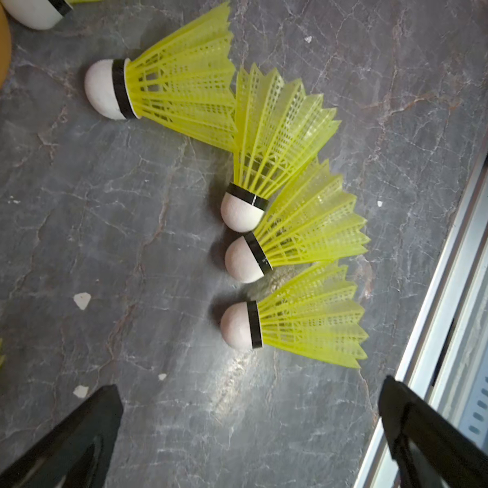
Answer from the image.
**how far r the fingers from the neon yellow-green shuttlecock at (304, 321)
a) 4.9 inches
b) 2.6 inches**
b)

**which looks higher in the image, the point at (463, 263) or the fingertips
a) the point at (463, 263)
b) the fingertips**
a)

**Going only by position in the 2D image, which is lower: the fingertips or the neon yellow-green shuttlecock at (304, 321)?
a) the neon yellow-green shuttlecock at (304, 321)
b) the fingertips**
b)

